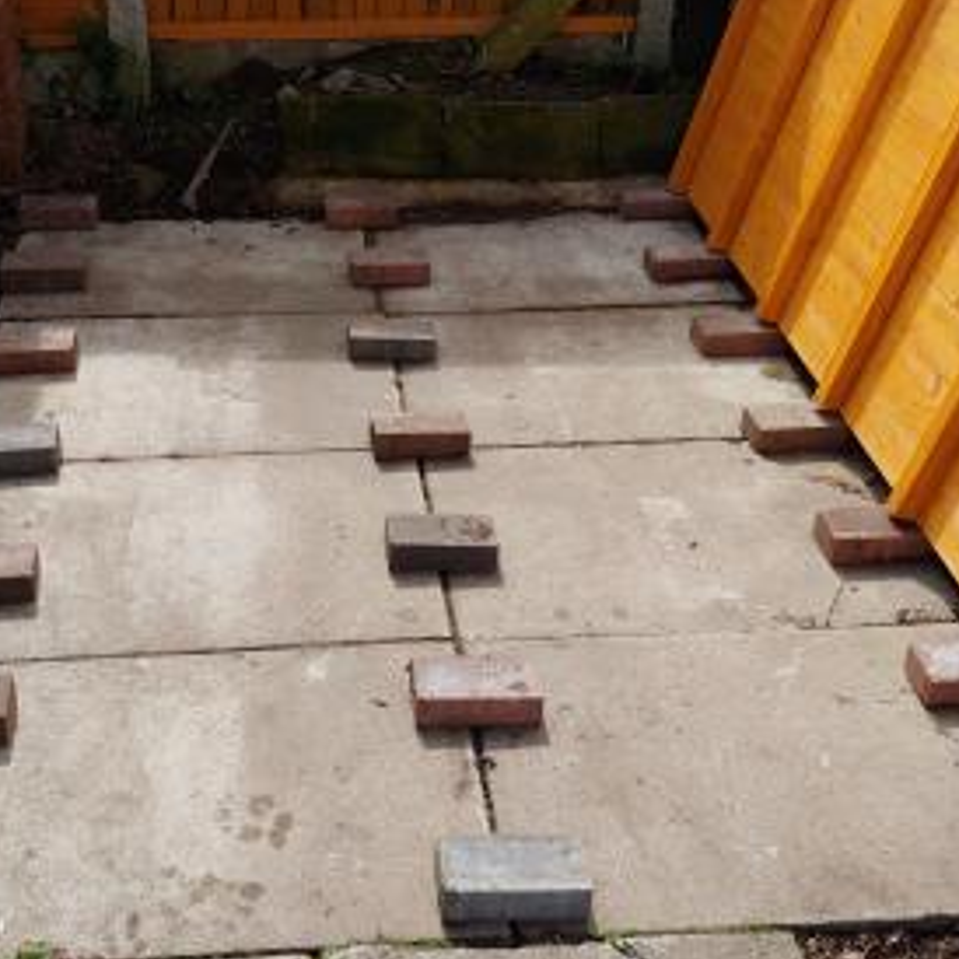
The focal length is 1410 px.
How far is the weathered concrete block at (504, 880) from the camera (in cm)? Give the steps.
Opposite edges: (436, 886), (593, 887)
Real size ≈ 33.9 cm
Size in the image = √((593 - 436)² + (887 - 886)²) = 157 px
Distance = focal length · real size / size in the image = 1410 · 33.9 / 157 = 304.5 cm
